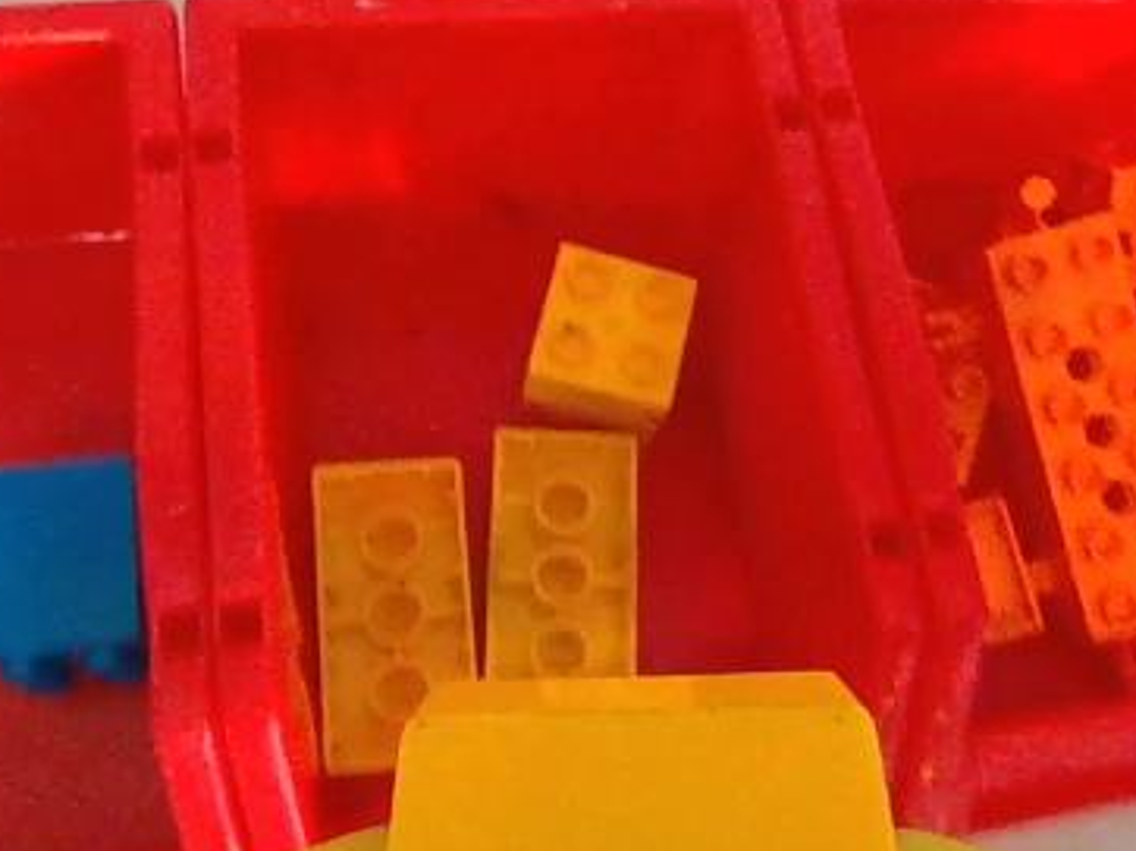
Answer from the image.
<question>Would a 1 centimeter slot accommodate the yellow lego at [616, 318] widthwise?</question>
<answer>no</answer>
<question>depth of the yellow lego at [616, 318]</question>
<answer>26.7 centimeters</answer>
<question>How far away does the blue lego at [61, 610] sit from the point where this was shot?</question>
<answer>23.8 centimeters</answer>
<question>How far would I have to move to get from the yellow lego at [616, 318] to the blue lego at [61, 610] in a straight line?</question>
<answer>12.6 centimeters</answer>
